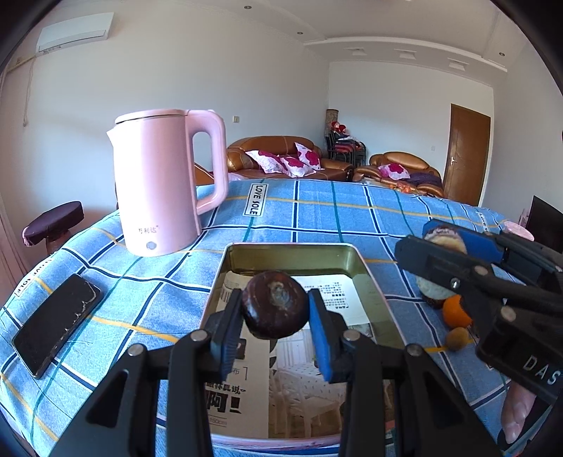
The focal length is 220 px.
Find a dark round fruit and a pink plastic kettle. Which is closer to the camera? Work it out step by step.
Dark round fruit: at (274, 300), depth ≈ 10.6 cm
Pink plastic kettle: at (161, 207), depth ≈ 27.4 cm
Depths: 10.6 < 27.4
Closer: dark round fruit
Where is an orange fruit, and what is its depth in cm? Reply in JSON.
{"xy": [454, 305], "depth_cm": 16.7}
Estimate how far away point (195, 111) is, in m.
0.260
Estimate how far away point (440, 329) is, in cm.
17.2
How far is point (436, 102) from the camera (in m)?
2.532
